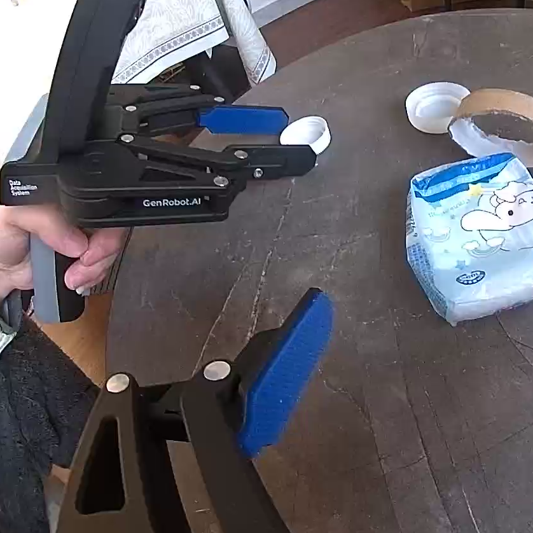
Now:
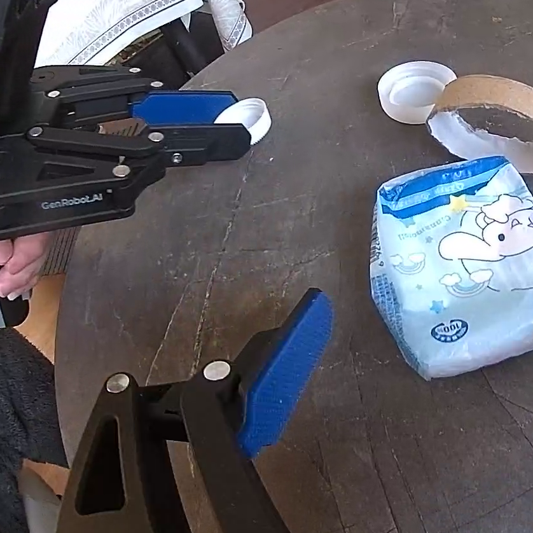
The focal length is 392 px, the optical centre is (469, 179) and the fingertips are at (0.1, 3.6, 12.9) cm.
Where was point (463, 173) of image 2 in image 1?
[479, 167]
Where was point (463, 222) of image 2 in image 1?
[480, 203]
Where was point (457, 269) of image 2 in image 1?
[476, 238]
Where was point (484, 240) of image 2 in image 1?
[497, 215]
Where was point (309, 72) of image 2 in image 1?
[343, 95]
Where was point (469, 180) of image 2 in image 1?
[484, 172]
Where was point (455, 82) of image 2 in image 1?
[469, 96]
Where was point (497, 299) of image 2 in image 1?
[508, 256]
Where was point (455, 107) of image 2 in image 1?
[470, 115]
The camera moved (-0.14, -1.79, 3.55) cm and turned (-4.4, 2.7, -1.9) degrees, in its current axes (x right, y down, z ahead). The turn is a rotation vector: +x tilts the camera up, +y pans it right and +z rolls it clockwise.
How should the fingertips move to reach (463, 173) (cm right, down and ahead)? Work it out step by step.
In image 1: (479, 167)
Lens distortion: small
With the camera's turn undone = (479, 167) rotated by (4.4, -2.7, 1.9) degrees = (461, 137)
Shift in y = 137 - 173 = -36 px
Pixels from centre = 137 - 179 = -42 px
Depth = (focal length * move down - pixels from centre * move ahead) / shift = (392 * (-1.79) - (-42) * 3.55) / (-36) = (-701.68 - (-149.1)) / (-36) = -552.58 / (-36) = 15.3 cm
Right of the camera = (x - centre x) * depth / focal length = (463 - 469) * 15.3 / 392 = -0.2 cm
Down from the camera = (y - centre y) * depth / focal length = (173 - 179) * 15.3 / 392 = -0.2 cm
Offset = (right, down, depth) - fingertips = (-0.2, -0.2, 15.3) - (0.1, 3.6, 12.9) = (-0.3, -3.8, 2.4) cm
Would the fingertips close on that exact spot? no
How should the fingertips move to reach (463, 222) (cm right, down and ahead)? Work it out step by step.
In image 1: (480, 203)
Lens distortion: small
With the camera's turn undone = (480, 203) rotated by (4.4, -2.7, 1.9) degrees = (461, 173)
Shift in y = 173 - 222 = -49 px
Pixels from centre = 173 - 179 = -6 px
Depth = (focal length * move down - pixels from centre * move ahead) / shift = (392 * (-1.79) - (-6) * 3.55) / (-49) = (-701.68 - (-21.3)) / (-49) = -680.38 / (-49) = 13.9 cm
Right of the camera = (x - centre x) * depth / focal length = (463 - 469) * 13.9 / 392 = -0.2 cm
Down from the camera = (y - centre y) * depth / focal length = (222 - 179) * 13.9 / 392 = 1.5 cm
Offset = (right, down, depth) - fingertips = (-0.2, 1.5, 13.9) - (0.1, 3.6, 12.9) = (-0.3, -2.1, 1.0) cm
Would the fingertips close on that exact spot? maybe
